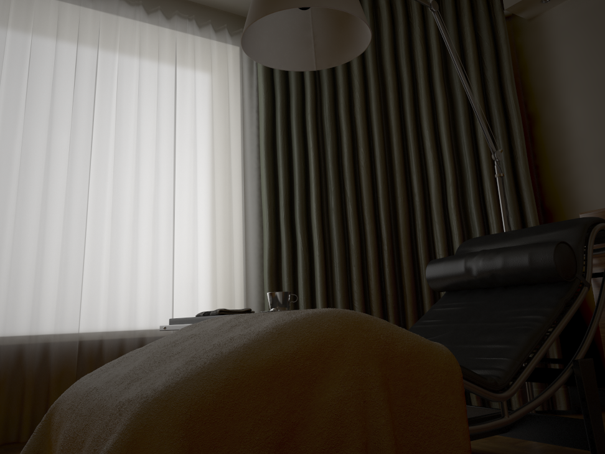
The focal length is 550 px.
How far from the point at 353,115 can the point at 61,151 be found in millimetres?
1637

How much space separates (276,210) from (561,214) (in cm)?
158

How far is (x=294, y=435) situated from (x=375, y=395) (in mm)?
201

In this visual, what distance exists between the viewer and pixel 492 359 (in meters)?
1.62

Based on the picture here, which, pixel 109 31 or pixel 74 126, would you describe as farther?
pixel 109 31

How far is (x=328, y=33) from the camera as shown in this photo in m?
2.03

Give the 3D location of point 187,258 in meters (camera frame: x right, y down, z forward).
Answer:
(-0.63, 0.17, 3.02)

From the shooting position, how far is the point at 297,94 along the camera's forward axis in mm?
3257

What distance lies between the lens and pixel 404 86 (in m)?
3.19

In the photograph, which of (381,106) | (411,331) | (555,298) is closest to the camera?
(555,298)

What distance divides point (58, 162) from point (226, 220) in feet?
3.10

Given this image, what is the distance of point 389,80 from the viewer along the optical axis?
10.5 feet

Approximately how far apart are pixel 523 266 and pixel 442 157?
4.53ft

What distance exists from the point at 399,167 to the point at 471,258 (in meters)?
1.18

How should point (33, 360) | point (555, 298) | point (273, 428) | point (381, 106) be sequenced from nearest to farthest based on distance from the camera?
point (273, 428), point (555, 298), point (33, 360), point (381, 106)

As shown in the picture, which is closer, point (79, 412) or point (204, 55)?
point (79, 412)

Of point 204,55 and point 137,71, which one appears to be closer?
point 137,71

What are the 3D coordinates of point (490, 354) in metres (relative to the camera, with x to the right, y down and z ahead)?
(0.55, 0.37, 1.65)

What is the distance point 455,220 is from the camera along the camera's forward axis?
3.00m

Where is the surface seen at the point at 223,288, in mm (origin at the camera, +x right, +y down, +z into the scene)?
(-442, 340, 3110)

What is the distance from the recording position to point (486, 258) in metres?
1.97

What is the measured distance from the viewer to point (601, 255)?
94.1 inches

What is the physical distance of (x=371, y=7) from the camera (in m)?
3.28
